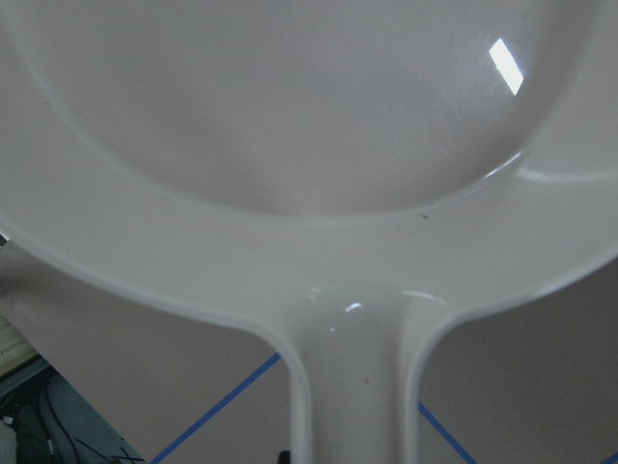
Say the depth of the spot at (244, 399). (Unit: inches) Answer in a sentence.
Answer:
From the viewpoint of this photo, the spot at (244, 399) is 25.7 inches away.
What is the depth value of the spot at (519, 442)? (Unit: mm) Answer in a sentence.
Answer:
The spot at (519, 442) has a depth from the camera of 605 millimetres.
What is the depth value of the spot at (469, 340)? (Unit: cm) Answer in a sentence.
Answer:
The distance from the camera to the spot at (469, 340) is 59.0 centimetres.
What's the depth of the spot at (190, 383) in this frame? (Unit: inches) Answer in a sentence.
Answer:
The estimated depth of the spot at (190, 383) from the camera is 26.1 inches.
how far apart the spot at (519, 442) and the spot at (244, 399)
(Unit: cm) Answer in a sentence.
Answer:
A straight line from the spot at (519, 442) to the spot at (244, 399) would be 38.4 centimetres long.
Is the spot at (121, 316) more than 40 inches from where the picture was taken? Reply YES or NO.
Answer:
NO
